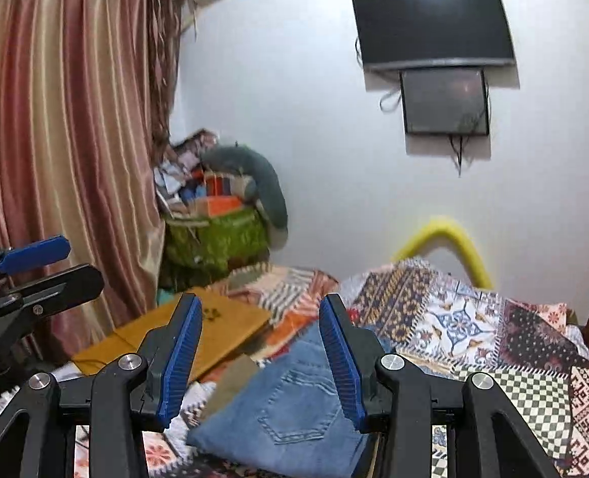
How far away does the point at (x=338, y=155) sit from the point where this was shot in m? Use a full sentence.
The depth of the point at (x=338, y=155) is 1.58 m.
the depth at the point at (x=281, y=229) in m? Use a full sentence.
The distance from the camera to the point at (x=281, y=229) comes out to 1.91 m.
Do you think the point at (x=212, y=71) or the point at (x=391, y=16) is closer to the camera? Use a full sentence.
Between the point at (x=212, y=71) and the point at (x=391, y=16), the one that comes first in depth is the point at (x=391, y=16).
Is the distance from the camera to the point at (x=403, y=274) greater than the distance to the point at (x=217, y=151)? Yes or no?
No.
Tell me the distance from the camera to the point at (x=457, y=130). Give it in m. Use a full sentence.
The z-distance from the camera to the point at (x=457, y=130) is 1.16 m.
